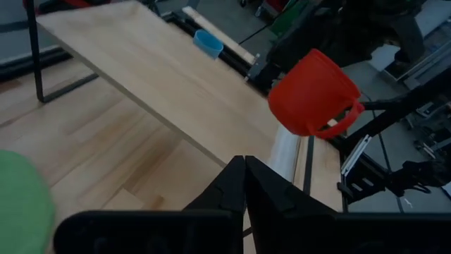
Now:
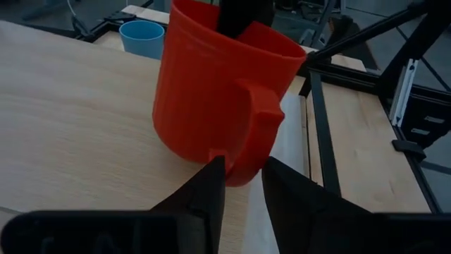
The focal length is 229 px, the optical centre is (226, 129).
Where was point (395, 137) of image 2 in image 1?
[340, 181]
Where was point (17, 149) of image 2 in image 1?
[166, 94]
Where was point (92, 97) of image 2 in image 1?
[197, 80]
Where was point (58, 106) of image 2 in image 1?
[181, 78]
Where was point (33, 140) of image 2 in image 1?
[172, 92]
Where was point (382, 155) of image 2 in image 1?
[328, 188]
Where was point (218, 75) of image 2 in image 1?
[289, 104]
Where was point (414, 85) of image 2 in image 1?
[363, 153]
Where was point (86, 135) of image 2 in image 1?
[195, 100]
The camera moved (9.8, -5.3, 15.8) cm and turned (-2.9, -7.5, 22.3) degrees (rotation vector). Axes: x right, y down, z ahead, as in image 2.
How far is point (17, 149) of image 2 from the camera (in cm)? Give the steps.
Match in image 1: (166, 94)
Lens distortion: small
Corrected for the turn = (166, 94) rotated by (2.9, 7.5, -22.3) degrees = (185, 103)
Disparity in x = 185 - 17 = 168 px
Pixels from centre = 185 - 226 = -41 px
Depth = (focal length * move right - pixels from centre * move ahead) / disparity = (229 * 9.8 - (-41) * 15.8) / 168 = (2244.2 - (-647.8)) / 168 = 2892 / 168 = 17.2 cm
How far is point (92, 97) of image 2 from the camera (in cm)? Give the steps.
Match in image 1: (197, 80)
Lens distortion: small
Corrected for the turn = (197, 80) rotated by (2.9, 7.5, -22.3) degrees = (208, 78)
Disparity in x = 208 - 92 = 116 px
Pixels from centre = 208 - 226 = -18 px
Depth = (focal length * move right - pixels from centre * move ahead) / disparity = (229 * 9.8 - (-18) * 15.8) / 116 = (2244.2 - (-284.4)) / 116 = 2528.6 / 116 = 21.8 cm
